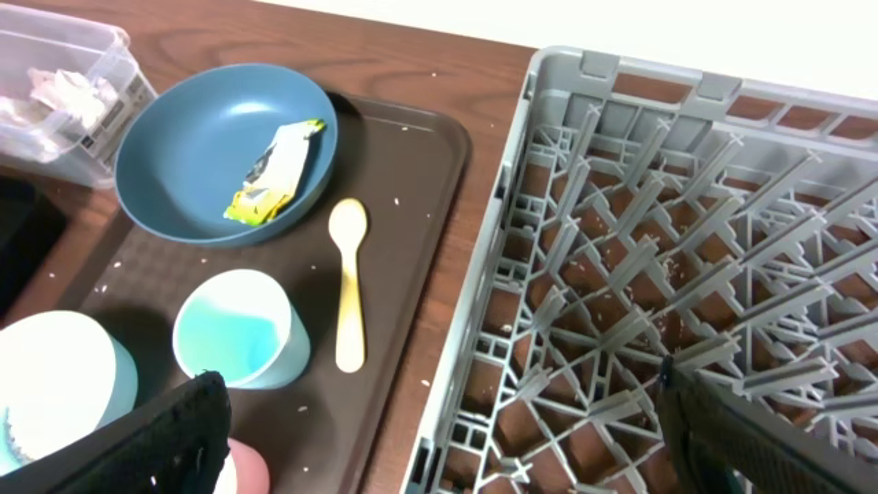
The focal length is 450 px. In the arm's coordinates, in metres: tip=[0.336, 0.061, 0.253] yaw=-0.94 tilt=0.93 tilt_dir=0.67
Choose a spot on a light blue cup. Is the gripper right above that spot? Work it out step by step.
Light blue cup: pixel (239, 330)
Where the gripper would land: (451, 463)
Offset right in the image: about -0.155 m
Offset up in the image: about 0.085 m
Image right, in the arm's axes = (cos(yaw), sin(yaw)) = (cos(-0.94), sin(-0.94)) = (0.590, -0.808)
Image up, in the arm's axes = (-sin(yaw), cos(yaw)) = (0.808, 0.590)
Move = offset right * image right + offset up * image up = -0.155 * (0.590, -0.808) + 0.085 * (0.808, 0.590) = (-0.023, 0.175) m
New position = tip + move = (0.336, 0.061) + (-0.023, 0.175) = (0.313, 0.236) m
Distance to move = sqrt((-0.023)^2 + 0.175^2) = 0.177 m
Lined up (within 0.02 m)? 0.177 >= 0.02, so no
